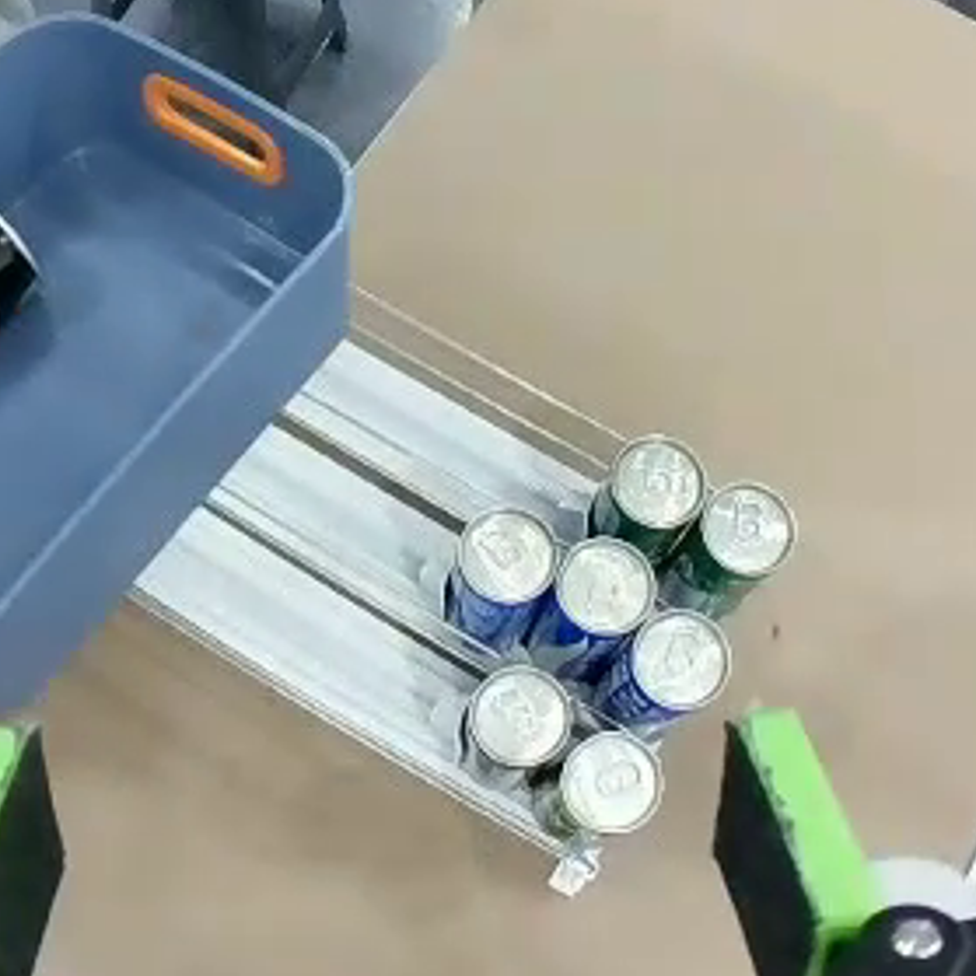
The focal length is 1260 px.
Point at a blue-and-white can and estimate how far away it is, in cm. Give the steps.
Location: (505, 561)
Opposite edges: (459, 556), (541, 596)
Apparent size = √((541 − 459)² + (596 − 556)²) = 91 px
Actual size ≈ 4.7 cm
Distance from the camera = focal length × actual size ÷ apparent size = 1260 × 4.7 ÷ 91 = 65.1 cm
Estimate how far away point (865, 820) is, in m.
0.71
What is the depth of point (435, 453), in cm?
80.1
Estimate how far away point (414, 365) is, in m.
0.83
